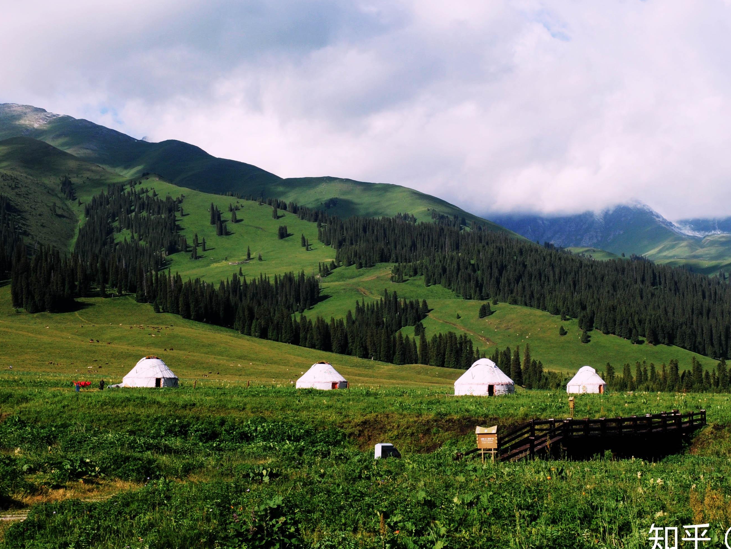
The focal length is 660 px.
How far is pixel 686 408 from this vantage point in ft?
154

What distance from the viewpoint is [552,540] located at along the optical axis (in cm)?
1362

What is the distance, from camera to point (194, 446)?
31.6m

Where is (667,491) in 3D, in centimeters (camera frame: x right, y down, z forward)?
(926, 665, 1995)

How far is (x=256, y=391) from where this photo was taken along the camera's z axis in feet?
174

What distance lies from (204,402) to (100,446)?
17456mm

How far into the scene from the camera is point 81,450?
2609 cm

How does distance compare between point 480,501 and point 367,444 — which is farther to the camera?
point 367,444

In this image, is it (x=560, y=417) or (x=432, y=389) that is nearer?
(x=560, y=417)

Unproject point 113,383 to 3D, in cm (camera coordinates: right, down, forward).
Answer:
(-2502, 1084, 6817)

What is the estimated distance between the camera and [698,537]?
1369 cm

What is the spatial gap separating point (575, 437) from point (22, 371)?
58571 mm

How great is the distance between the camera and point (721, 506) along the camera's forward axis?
58.7 ft

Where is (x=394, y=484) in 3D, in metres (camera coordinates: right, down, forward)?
(0.90, 6.38, 20.28)

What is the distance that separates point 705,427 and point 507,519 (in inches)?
1152

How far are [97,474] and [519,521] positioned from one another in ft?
46.9

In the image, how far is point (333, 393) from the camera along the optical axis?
54.4 m

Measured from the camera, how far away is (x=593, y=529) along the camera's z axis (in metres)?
15.0

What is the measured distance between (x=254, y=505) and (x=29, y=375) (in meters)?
55.0

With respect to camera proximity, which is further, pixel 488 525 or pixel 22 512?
pixel 22 512

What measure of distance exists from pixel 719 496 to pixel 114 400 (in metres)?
36.9

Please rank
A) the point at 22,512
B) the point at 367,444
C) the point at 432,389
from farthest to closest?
the point at 432,389 → the point at 367,444 → the point at 22,512

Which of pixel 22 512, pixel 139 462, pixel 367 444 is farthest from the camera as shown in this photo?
pixel 367 444
